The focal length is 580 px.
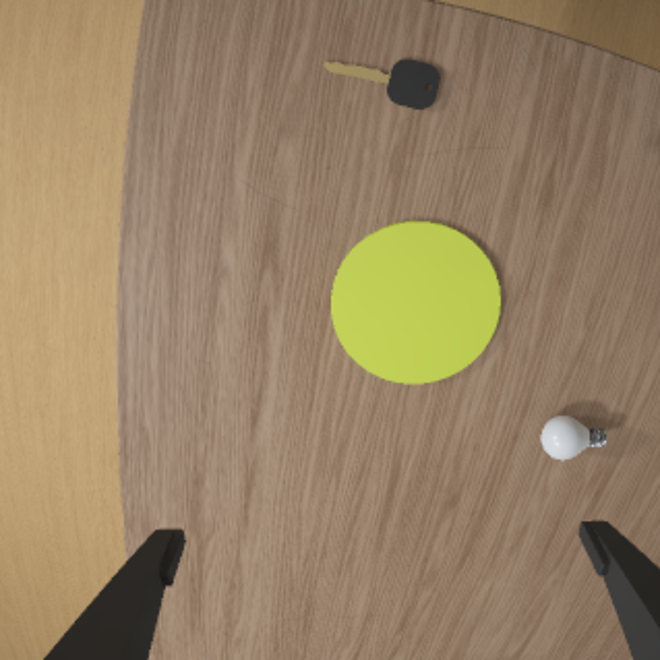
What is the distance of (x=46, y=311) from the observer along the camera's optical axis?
1.045 meters

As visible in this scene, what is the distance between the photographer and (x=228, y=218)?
0.302m

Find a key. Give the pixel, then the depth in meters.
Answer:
(400,81), 0.272 meters

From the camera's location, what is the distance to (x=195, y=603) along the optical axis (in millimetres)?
399

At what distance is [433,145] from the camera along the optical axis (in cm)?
28.6

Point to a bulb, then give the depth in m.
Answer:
(570,437), 0.313 m

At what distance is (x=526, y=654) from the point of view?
41.4 centimetres

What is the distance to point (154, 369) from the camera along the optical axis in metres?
0.333

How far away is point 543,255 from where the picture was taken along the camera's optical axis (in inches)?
11.92

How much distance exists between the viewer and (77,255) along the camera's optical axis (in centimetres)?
100.7

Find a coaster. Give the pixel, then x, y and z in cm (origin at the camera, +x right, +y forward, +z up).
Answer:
(414, 303), at (4.5, 31.1, 1.5)

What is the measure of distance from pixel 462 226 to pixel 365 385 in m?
0.105

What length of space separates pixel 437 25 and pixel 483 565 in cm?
34.4

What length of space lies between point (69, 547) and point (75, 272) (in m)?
0.688

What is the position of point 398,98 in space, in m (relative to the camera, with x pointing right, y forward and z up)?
(0.033, 0.275, 0.116)

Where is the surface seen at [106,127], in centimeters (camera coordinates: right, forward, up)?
(-38.4, 92.8, 35.9)
